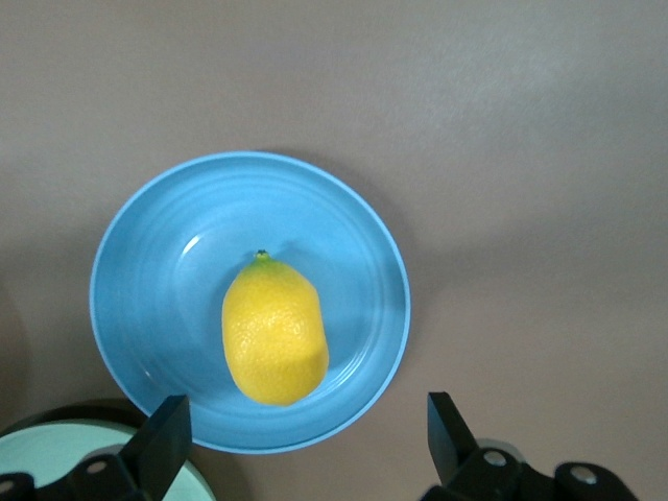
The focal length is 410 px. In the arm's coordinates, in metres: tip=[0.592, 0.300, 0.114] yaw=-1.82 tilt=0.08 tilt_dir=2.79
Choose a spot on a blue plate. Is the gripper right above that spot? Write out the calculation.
Blue plate: at (158, 283)
Spot straight below the gripper: (316, 339)
Gap right in the picture ≈ -0.101 m
Gap up in the picture ≈ 0.024 m
Picture right, in the arm's axes = (cos(yaw), sin(yaw)) = (cos(-1.82), sin(-1.82)) = (-0.247, -0.969)
Picture up, in the arm's axes = (-sin(yaw), cos(yaw)) = (0.969, -0.247)
Move = gap right × picture right + gap up × picture up = -0.101 × (-0.247, -0.969) + 0.024 × (0.969, -0.247) = (0.048, 0.092) m
Target = tip + move = (0.592, 0.300) + (0.048, 0.092) = (0.640, 0.392) m
Distance to move = √(0.048² + 0.092²) = 0.104 m
Lined up (within 0.02 m)? 0.104 ≥ 0.02, so no
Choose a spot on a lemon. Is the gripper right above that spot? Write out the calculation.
Lemon: at (275, 332)
Spot straight below the gripper: (316, 339)
Gap right in the picture ≈ -0.021 m
Gap up in the picture ≈ 0.008 m
Picture right, in the arm's axes = (cos(yaw), sin(yaw)) = (cos(-1.82), sin(-1.82)) = (-0.247, -0.969)
Picture up, in the arm's axes = (-sin(yaw), cos(yaw)) = (0.969, -0.247)
Move = gap right × picture right + gap up × picture up = -0.021 × (-0.247, -0.969) + 0.008 × (0.969, -0.247) = (0.013, 0.018) m
Target = tip + move = (0.592, 0.300) + (0.013, 0.018) = (0.605, 0.318) m
Distance to move = √(0.013² + 0.018²) = 0.022 m
Lined up (within 0.02 m)? 0.022 ≥ 0.02, so no
